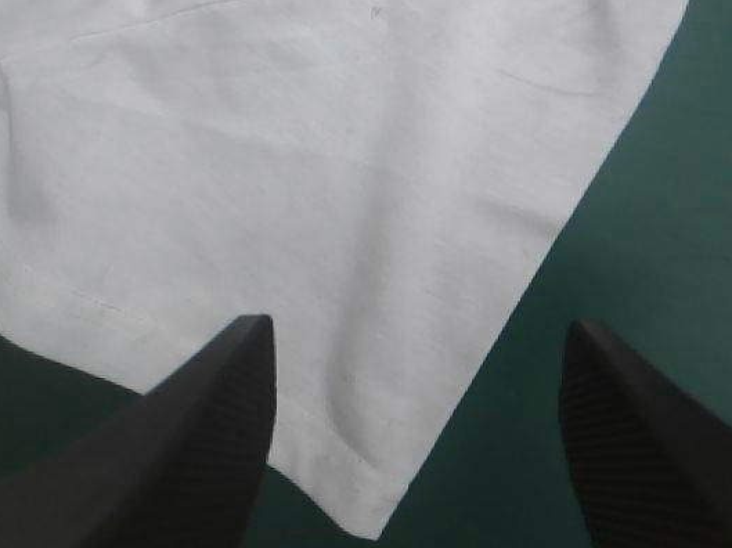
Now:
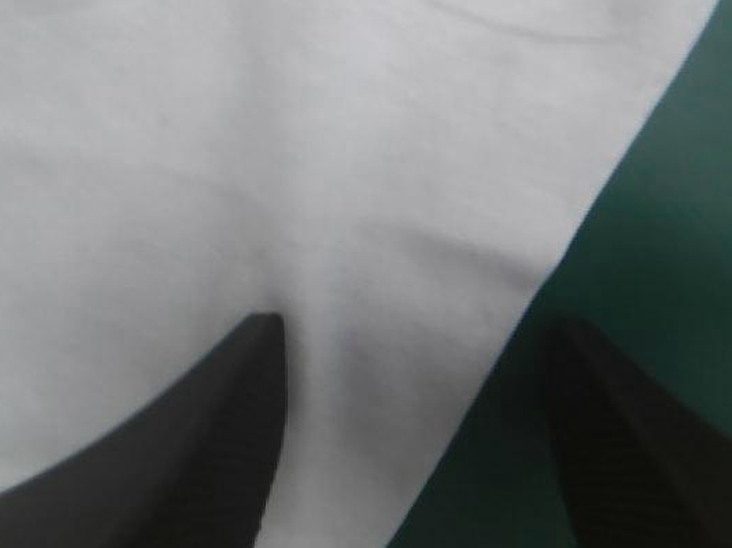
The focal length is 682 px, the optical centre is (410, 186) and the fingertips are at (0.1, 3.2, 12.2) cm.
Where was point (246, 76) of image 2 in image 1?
[399, 108]
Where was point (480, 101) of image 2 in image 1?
[527, 127]
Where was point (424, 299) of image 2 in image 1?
[489, 242]
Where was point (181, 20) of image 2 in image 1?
[366, 76]
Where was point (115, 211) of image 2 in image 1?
[313, 183]
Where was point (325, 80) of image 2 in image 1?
[443, 112]
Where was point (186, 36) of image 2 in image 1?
[367, 85]
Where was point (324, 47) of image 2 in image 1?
[444, 94]
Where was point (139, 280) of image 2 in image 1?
[321, 226]
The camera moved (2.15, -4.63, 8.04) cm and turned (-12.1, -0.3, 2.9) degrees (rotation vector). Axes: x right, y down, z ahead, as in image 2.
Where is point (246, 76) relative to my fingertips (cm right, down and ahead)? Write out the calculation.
Match in image 1: (399, 108)
Lens distortion: small
With the camera's turn undone = (399, 108) rotated by (12.1, 0.3, -2.9) degrees = (394, -43)
Shift in x = 394 − 246 = 148 px
Pixels from centre = 394 − 410 = -16 px
Depth = (focal length × move right − pixels from centre × move ahead) ÷ shift = (682 × 2.15 − (-16) × 8.04) ÷ 148 = (1466.3 − (-128.64)) ÷ 148 = 1594.94 ÷ 148 = 10.8 cm
Right of the camera = (x − centre x) × depth ÷ focal length = (246 − 410) × 10.8 ÷ 682 = -2.6 cm
Down from the camera = (y − centre y) × depth ÷ focal length = (76 − 186) × 10.8 ÷ 682 = -1.7 cm
From the fingertips = (right, down, depth) − fingertips = (-2.6, -1.7, 10.8) − (0.1, 3.2, 12.2) = (-2.7, -4.9, -1.4) cm
Would the fingertips close on that exact spot? no
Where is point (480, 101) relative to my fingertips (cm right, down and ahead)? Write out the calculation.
Match in image 1: (527, 127)
Lens distortion: small
With the camera's turn undone = (527, 127) rotated by (12.1, 0.3, -2.9) degrees = (529, -29)
Shift in y = -29 − 101 = -130 px
Pixels from centre = -29 − 186 = -215 px
Depth = (focal length × move down − pixels from centre × move ahead) ÷ shift = (682 × (-4.63) − (-215) × 8.04) ÷ (-130) = (-3157.66 − (-1728.6)) ÷ (-130) = -1429.06 ÷ (-130) = 11.0 cm
Right of the camera = (x − centre x) × depth ÷ focal length = (480 − 410) × 11.0 ÷ 682 = 1.1 cm
Down from the camera = (y − centre y) × depth ÷ focal length = (101 − 186) × 11.0 ÷ 682 = -1.4 cm
From the fingertips = (right, down, depth) − fingertips = (1.1, -1.4, 11.0) − (0.1, 3.2, 12.2) = (1.0, -4.6, -1.2) cm
Would the fingertips close on that exact spot? no
